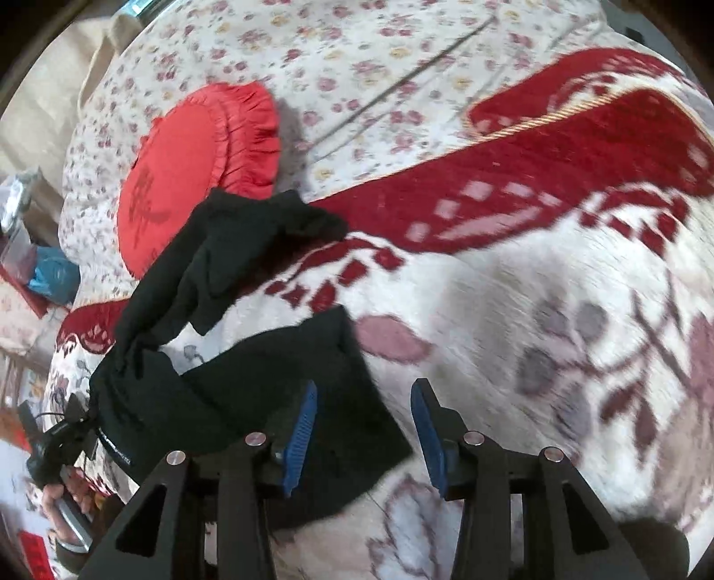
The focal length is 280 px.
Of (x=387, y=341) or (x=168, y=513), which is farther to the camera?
(x=387, y=341)

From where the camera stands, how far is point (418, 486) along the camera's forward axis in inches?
5.05

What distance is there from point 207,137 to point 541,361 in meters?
0.43

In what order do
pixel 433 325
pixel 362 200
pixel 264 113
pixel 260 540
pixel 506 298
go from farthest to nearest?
pixel 264 113 > pixel 362 200 > pixel 433 325 > pixel 506 298 > pixel 260 540

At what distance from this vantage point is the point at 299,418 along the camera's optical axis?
0.290 feet

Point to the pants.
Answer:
(250, 384)

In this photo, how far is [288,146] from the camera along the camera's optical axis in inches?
13.91

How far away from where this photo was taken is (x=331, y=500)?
0.442 feet

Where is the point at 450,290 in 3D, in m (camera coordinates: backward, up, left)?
(-0.160, 0.015, -0.055)

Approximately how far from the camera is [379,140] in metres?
0.34

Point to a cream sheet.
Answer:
[357, 58]

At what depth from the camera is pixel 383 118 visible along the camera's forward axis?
12.74 inches

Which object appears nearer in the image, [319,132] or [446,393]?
[446,393]

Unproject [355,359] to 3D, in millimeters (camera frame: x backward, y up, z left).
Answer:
(-165, -26, 2)

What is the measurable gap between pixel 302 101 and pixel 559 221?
0.38 m

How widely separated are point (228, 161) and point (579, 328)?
39.9cm

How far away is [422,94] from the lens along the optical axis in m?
0.29

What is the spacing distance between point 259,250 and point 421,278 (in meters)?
0.13

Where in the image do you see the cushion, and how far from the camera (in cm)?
(188, 179), 28.8 cm

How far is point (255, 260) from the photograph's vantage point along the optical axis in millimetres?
212
